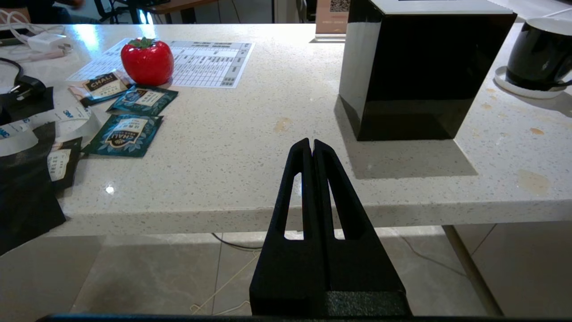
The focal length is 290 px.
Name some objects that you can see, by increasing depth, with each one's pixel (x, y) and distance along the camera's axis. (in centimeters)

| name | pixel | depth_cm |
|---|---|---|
| black plastic bag | [30, 207] | 31.2 |
| black box | [411, 69] | 31.8 |
| brown tea packet | [63, 158] | 35.6 |
| white paper strip | [16, 137] | 37.2 |
| teal tea packet | [131, 135] | 38.5 |
| black plastic bag | [17, 110] | 44.1 |
| black mug | [540, 56] | 44.5 |
| teal tea packet | [140, 99] | 44.7 |
| black power plug | [25, 86] | 45.6 |
| red tomato | [147, 61] | 46.5 |
| brown tea packet | [104, 87] | 48.7 |
| white coaster | [500, 78] | 51.2 |
| white charger | [44, 42] | 60.1 |

